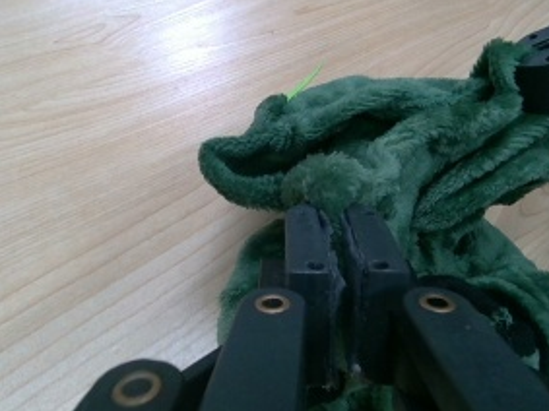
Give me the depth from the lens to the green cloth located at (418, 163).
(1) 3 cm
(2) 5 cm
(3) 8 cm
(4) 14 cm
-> 4
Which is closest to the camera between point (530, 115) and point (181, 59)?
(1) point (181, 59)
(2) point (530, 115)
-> 2
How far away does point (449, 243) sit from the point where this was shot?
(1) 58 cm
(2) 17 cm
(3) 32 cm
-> 2
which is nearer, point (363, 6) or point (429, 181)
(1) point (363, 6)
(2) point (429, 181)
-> 2
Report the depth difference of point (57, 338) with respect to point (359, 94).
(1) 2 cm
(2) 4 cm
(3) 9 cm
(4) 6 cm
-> 1
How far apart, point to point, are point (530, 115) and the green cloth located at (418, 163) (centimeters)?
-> 6 cm.
